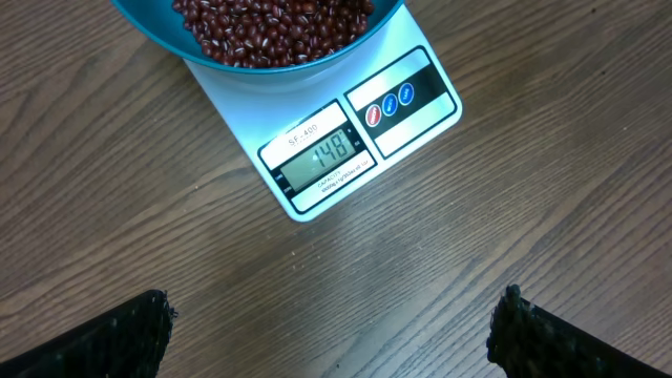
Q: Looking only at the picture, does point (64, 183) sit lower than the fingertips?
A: no
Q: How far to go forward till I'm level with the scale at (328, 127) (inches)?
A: 6.6
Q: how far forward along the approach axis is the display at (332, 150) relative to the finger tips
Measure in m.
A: 0.164
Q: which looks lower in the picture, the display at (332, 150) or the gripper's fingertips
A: the gripper's fingertips
